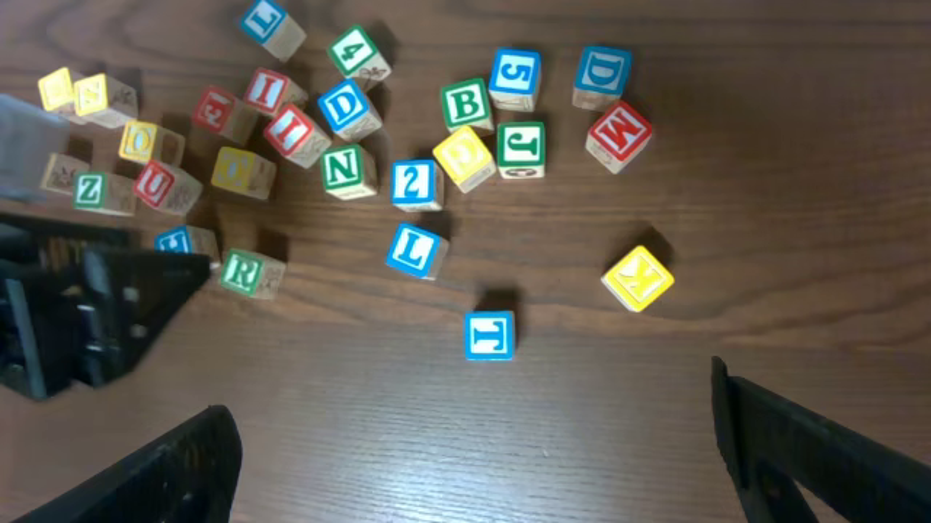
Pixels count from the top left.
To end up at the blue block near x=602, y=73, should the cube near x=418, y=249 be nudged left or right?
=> Right.
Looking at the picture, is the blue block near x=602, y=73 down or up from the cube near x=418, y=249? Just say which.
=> Up.
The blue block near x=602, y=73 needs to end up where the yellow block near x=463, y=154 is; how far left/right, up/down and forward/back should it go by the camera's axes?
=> 0.090 m left / 0.050 m down / 0.014 m forward.
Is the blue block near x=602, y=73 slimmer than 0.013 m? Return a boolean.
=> False
